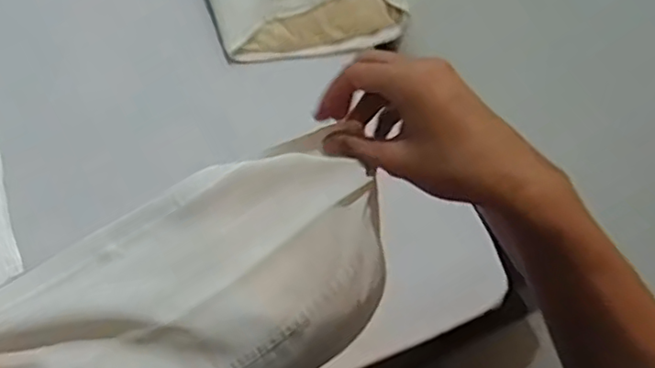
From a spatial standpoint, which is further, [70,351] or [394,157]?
[394,157]

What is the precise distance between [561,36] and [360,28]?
1.486ft

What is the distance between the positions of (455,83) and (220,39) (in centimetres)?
84.1

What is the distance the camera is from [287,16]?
115.8 cm

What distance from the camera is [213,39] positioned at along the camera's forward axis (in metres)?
1.15

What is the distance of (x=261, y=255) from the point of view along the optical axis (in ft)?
1.31

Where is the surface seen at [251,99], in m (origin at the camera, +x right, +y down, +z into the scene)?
(-0.144, -0.160, 1.084)

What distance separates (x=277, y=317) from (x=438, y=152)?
154mm

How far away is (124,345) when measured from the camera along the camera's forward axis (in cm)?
36.2

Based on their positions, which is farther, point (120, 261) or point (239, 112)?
point (239, 112)

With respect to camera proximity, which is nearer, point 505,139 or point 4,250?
point 505,139

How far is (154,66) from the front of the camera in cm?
109.8

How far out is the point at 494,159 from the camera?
0.39 metres

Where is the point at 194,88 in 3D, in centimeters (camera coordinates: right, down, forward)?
(-25.9, -18.6, 109.5)

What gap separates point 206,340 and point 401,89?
211 mm

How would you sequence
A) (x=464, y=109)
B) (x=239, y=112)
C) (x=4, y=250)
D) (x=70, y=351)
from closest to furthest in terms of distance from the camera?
(x=70, y=351) < (x=464, y=109) < (x=4, y=250) < (x=239, y=112)

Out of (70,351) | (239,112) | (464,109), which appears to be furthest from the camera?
(239,112)

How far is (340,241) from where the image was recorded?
0.43 metres

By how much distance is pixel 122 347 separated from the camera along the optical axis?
36.2 cm

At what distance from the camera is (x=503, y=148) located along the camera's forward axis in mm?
395

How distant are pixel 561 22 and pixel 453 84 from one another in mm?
577

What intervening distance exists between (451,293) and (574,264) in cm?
47.1

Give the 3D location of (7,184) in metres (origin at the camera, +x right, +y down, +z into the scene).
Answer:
(-0.507, 0.003, 0.848)
